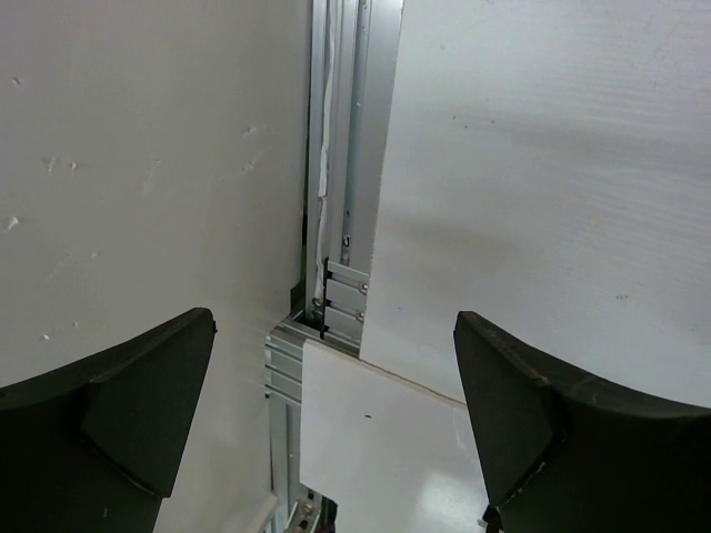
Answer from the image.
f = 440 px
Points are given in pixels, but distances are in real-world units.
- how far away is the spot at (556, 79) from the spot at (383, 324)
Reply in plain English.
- Straight-line distance, the spot at (383, 324) to the spot at (556, 79): 20.3 cm.
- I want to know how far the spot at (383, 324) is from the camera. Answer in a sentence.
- The depth of the spot at (383, 324) is 34.3 cm.
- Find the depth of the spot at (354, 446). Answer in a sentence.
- As far as I can tell, the spot at (354, 446) is 42.1 cm from the camera.
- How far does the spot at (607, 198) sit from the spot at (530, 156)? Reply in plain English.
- Straight-line distance, the spot at (530, 156) to the spot at (607, 198): 4.5 cm.
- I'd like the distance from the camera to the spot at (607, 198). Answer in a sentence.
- The z-distance from the camera to the spot at (607, 198) is 22.6 cm.
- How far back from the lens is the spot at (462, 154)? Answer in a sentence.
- The spot at (462, 154) is at a depth of 25.2 cm.
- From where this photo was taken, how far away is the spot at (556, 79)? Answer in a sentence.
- Looking through the camera, the spot at (556, 79) is about 21.3 cm away.
